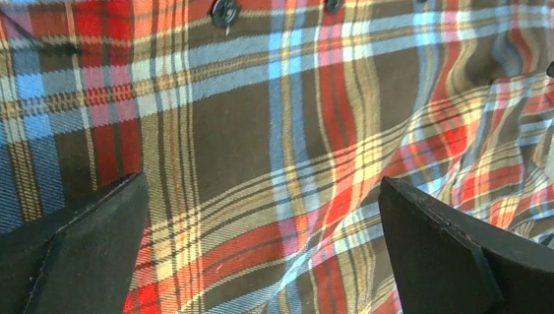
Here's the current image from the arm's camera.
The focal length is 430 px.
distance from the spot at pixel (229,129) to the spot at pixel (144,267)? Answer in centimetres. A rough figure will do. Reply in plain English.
Looks like 6 cm.
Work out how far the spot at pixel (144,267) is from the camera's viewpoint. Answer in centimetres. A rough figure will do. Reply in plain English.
Around 17 cm.
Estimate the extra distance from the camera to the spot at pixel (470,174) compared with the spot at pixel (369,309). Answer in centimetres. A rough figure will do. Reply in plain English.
Looks like 9 cm.
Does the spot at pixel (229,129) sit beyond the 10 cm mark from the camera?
Yes.
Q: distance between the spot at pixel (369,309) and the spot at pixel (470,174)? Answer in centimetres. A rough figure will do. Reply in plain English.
I'd say 16 cm.
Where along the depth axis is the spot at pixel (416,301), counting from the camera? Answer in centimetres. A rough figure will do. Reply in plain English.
Roughly 12 cm from the viewpoint.
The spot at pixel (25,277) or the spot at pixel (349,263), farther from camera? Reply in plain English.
It would be the spot at pixel (349,263).
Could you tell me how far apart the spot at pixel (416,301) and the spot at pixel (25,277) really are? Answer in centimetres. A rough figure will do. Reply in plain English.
It comes to 9 cm.
